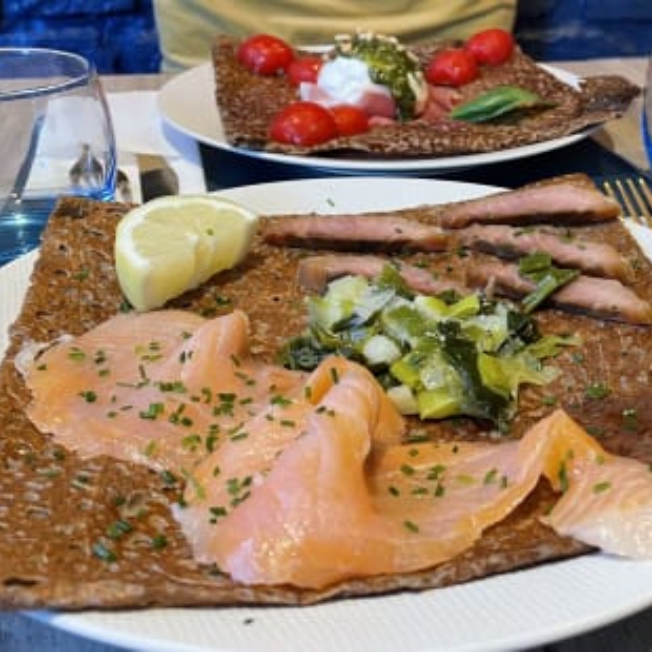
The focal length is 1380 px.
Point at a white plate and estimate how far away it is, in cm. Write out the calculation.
Position in the image: (209, 131)
Opposite edges: (158, 110), (587, 135)
Size in pixels = sqrt((587 - 158)**2 + (135 - 110)**2) = 430 px
Real size ~ 22.6 cm
Distance from the camera = focal length * real size / size in pixels = 1380 * 22.6 / 430 = 72.5 cm
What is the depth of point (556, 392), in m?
0.476
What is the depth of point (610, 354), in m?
0.497
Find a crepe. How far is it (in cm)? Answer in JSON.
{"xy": [89, 501], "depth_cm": 39.3}
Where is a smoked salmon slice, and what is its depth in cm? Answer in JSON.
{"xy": [337, 463], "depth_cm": 39.6}
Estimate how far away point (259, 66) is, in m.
0.809
